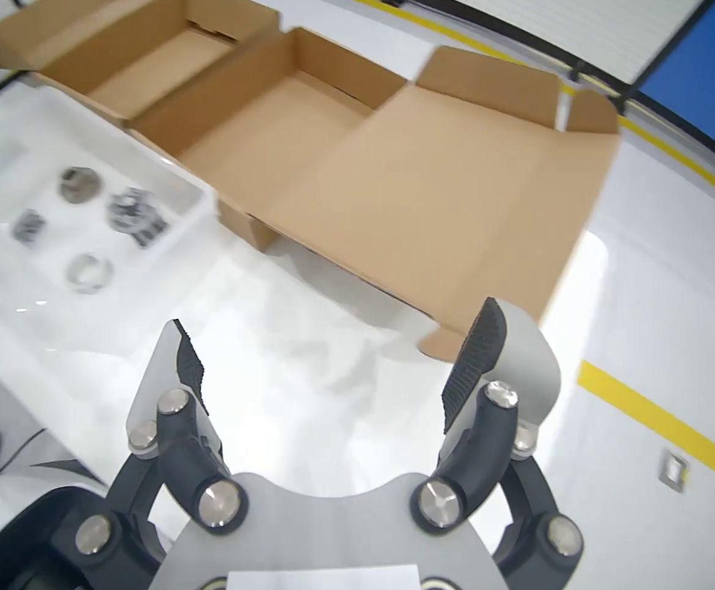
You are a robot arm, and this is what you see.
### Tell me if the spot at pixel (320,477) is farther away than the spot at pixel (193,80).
no

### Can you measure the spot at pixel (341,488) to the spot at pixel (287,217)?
0.263 m

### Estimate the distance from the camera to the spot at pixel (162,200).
0.363 m

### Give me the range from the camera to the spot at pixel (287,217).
0.295 m

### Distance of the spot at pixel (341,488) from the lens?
0.270 m

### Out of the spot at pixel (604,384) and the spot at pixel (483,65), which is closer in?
the spot at pixel (483,65)

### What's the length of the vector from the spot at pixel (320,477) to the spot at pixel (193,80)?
0.495 m

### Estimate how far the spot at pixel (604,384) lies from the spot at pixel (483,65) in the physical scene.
1.032 m

